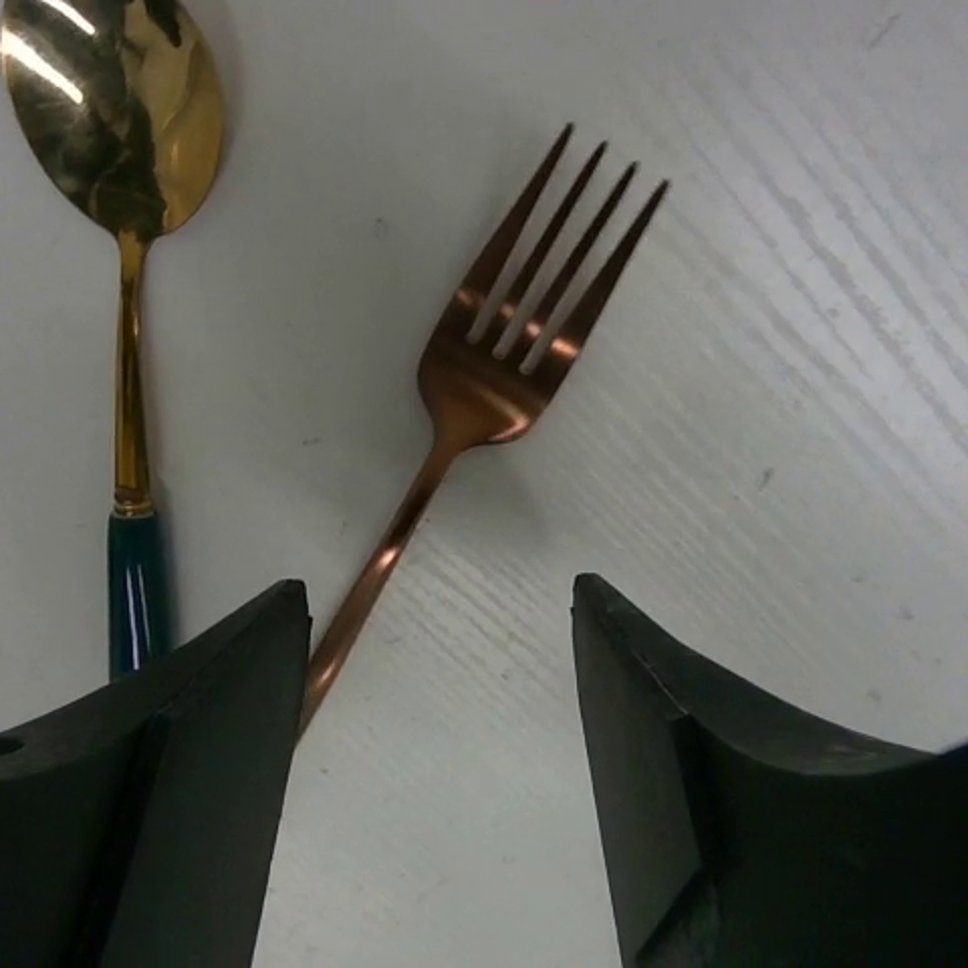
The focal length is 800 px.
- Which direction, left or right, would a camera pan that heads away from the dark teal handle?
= right
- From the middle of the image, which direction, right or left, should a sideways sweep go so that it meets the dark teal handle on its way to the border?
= left
